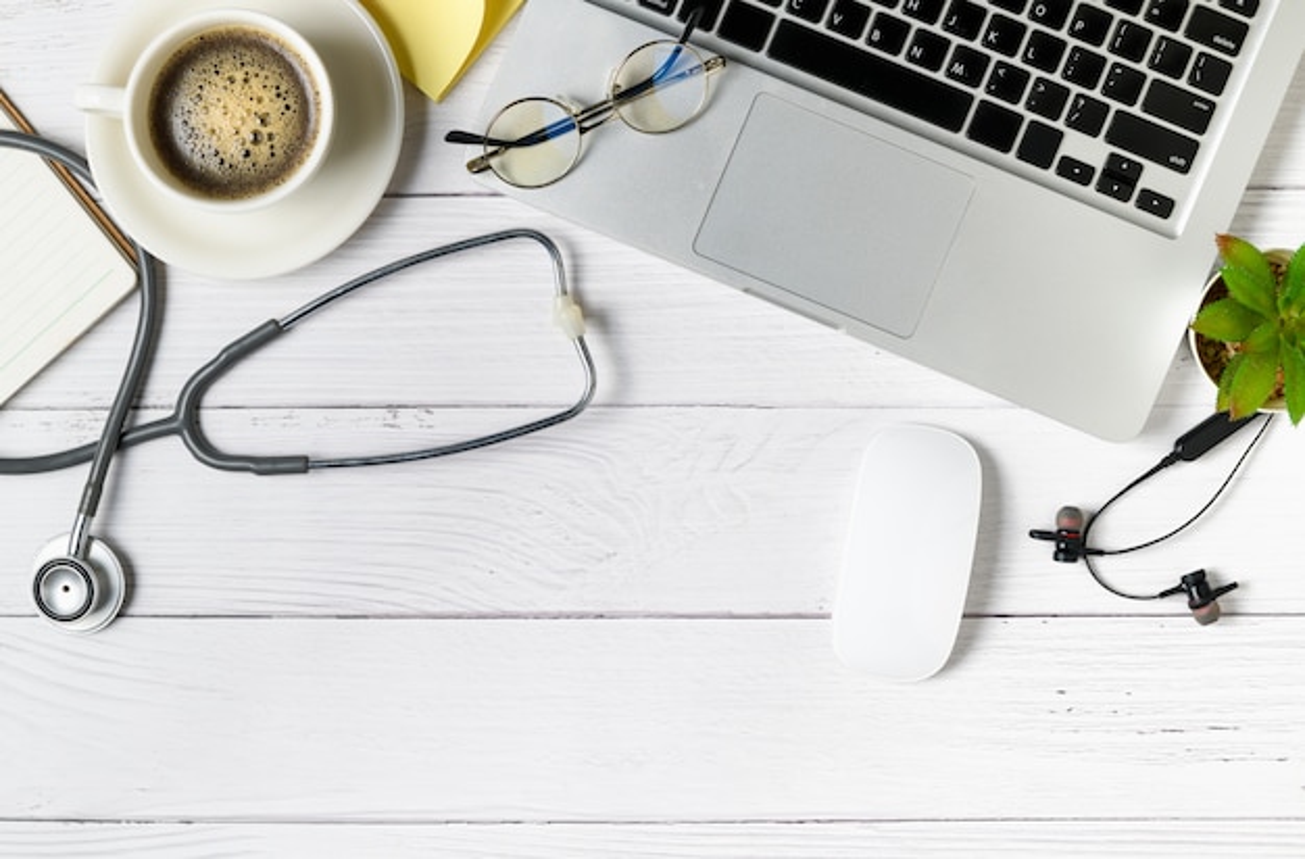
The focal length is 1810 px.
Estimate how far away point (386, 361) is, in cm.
83.8
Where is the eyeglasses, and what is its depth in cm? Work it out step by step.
Location: (563, 126)
Edges: (468, 167), (722, 57)
Size in pixels = √((722 − 468)² + (167 − 57)²) = 277 px
Actual size ≈ 12.2 cm
Distance = focal length × actual size ÷ size in pixels = 1810 × 12.2 ÷ 277 = 79.7 cm
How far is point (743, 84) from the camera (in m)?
0.80
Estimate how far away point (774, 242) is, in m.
0.80
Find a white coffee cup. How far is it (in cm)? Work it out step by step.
Location: (222, 113)
Edges: (78, 99), (334, 124)
Size in pixels = √((334 − 78)² + (124 − 99)²) = 257 px
Actual size ≈ 11.2 cm
Distance = focal length × actual size ÷ size in pixels = 1810 × 11.2 ÷ 257 = 78.9 cm
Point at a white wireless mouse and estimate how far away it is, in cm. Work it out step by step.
Location: (907, 553)
Edges: (887, 678), (930, 428)
Size in pixels = √((930 − 887)² + (678 − 428)²) = 254 px
Actual size ≈ 11.5 cm
Distance = focal length × actual size ÷ size in pixels = 1810 × 11.5 ÷ 254 = 81.9 cm
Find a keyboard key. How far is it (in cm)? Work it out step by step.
Location: (870, 76)
Edges: (774, 38), (968, 113)
Size in pixels = √((968 − 774)² + (113 − 38)²) = 208 px
Actual size ≈ 9.1 cm
Distance = focal length × actual size ÷ size in pixels = 1810 × 9.1 ÷ 208 = 79.2 cm
